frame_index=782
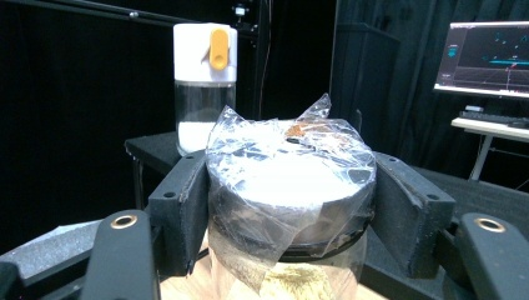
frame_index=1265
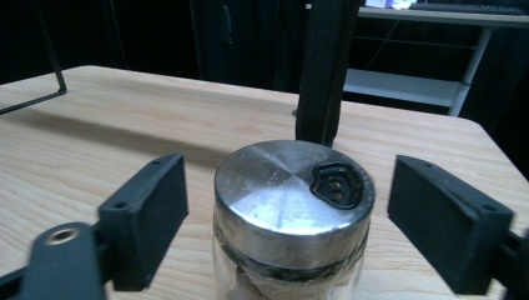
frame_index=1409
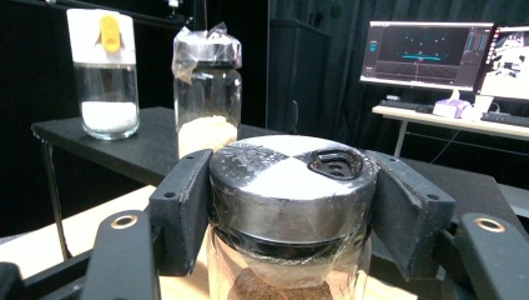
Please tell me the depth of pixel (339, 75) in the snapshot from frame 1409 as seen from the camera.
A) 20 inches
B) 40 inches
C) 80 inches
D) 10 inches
C) 80 inches
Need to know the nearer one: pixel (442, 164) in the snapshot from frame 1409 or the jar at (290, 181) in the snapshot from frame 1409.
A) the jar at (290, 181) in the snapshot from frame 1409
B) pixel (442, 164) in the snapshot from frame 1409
A) the jar at (290, 181) in the snapshot from frame 1409
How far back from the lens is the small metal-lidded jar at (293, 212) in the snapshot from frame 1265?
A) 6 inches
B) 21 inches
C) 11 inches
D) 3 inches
D) 3 inches
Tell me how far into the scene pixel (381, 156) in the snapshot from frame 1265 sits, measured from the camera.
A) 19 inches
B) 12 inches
B) 12 inches
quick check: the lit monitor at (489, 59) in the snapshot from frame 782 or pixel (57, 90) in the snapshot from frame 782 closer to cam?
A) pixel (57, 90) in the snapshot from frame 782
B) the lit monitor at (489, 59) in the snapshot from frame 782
A) pixel (57, 90) in the snapshot from frame 782
